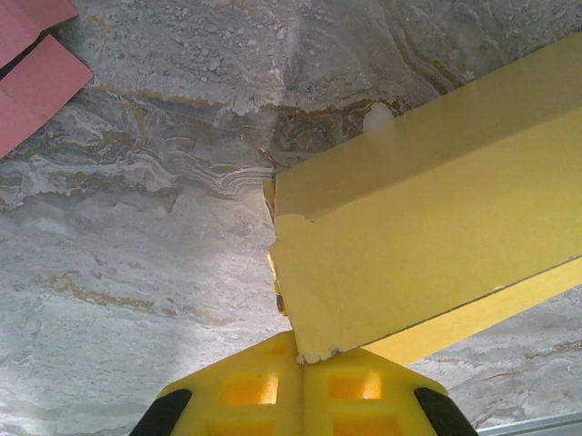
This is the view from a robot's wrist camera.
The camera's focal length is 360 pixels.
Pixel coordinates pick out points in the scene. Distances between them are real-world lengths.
### What's the as-the-crow-flies distance from pixel <55, 217> to pixel <284, 397>? Reply in plain English.
The vector from pixel <55, 217> to pixel <284, 397> has a length of 201 mm.

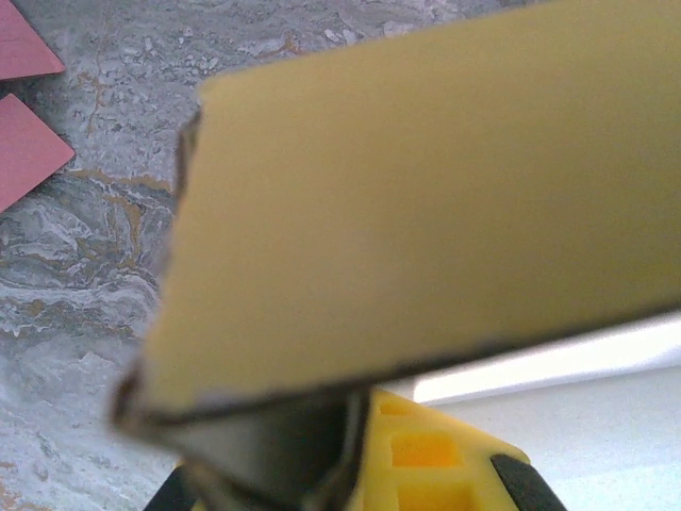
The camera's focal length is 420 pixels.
### What's the as-the-crow-flies distance from pixel <156, 99> to pixel <38, 60>? Reply in plain English.
The vector from pixel <156, 99> to pixel <38, 60> has a length of 38 mm.

